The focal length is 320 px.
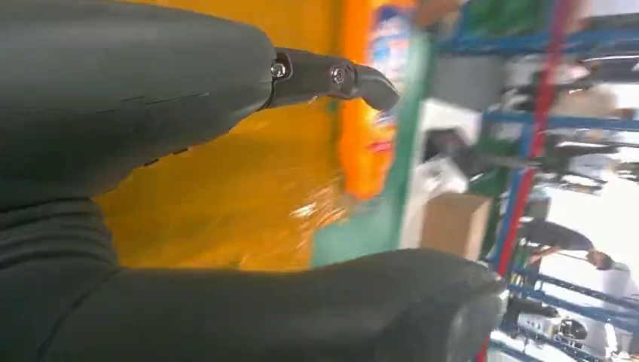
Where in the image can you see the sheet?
[227, 196]

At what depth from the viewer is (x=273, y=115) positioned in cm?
34.3
